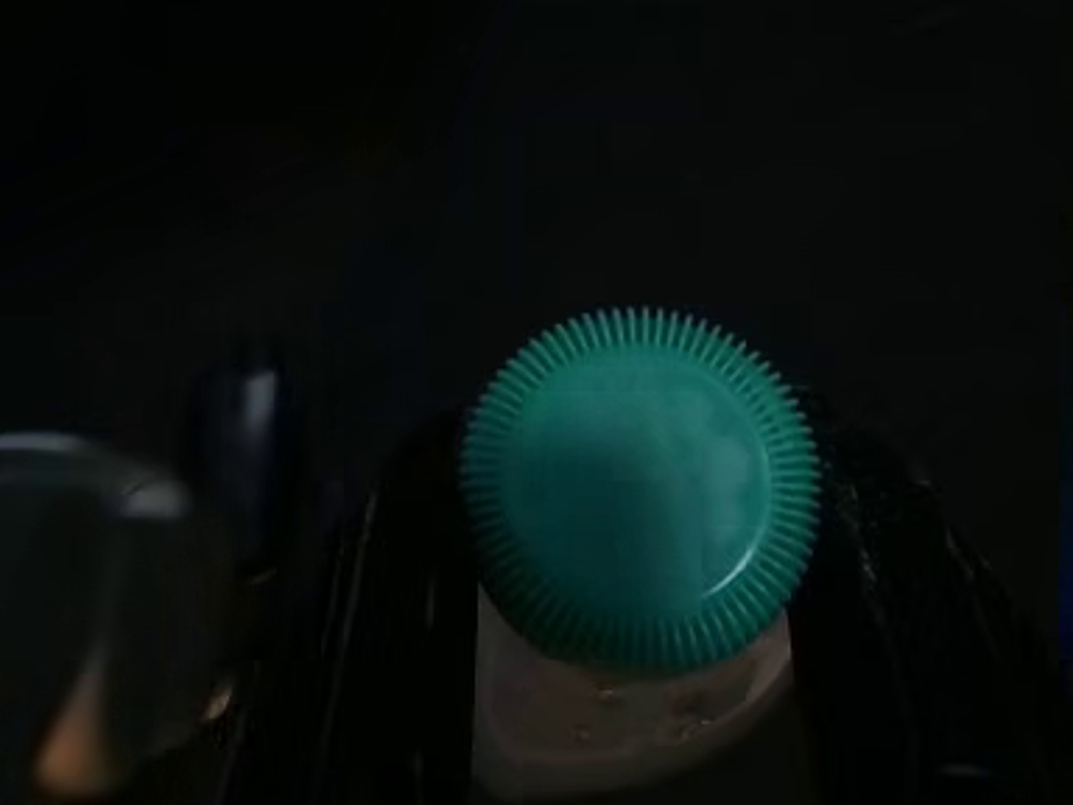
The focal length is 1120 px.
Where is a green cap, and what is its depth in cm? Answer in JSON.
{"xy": [638, 454], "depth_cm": 8.1}
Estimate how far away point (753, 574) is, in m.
0.079
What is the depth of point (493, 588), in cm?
8.4
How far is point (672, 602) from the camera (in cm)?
7.9
